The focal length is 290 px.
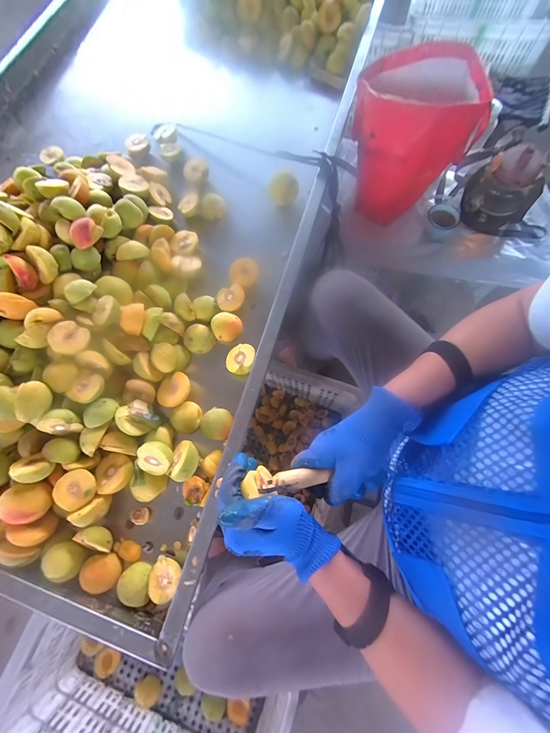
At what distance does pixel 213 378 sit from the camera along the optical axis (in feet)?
2.098

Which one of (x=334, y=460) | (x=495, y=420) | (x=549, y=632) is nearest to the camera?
(x=549, y=632)

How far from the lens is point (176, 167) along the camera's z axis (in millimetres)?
757

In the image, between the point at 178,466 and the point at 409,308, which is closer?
the point at 178,466

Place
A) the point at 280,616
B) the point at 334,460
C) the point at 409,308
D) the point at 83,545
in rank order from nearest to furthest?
1. the point at 334,460
2. the point at 280,616
3. the point at 83,545
4. the point at 409,308

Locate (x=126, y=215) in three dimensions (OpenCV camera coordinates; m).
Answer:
(-0.306, -0.311, 0.603)

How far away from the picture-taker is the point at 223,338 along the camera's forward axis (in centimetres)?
58.1

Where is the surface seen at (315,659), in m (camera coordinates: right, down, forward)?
(0.052, 0.375, 0.374)

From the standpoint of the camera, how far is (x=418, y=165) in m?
0.696

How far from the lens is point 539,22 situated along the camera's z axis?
39.50 inches

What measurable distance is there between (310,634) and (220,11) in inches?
60.35

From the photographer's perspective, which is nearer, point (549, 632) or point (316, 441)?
point (549, 632)

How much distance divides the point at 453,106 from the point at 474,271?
0.347m

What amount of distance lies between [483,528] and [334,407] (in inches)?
25.60

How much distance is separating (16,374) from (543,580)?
2.307ft

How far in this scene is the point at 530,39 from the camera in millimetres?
1038

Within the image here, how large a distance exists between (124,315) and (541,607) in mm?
605

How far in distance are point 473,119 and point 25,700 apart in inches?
60.30

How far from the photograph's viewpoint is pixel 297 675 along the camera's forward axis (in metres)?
0.364

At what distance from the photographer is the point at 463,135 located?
0.636m

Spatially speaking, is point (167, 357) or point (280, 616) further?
point (167, 357)

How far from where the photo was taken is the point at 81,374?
50.7 cm

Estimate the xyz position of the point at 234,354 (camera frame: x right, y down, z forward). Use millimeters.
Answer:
(-77, -24, 558)
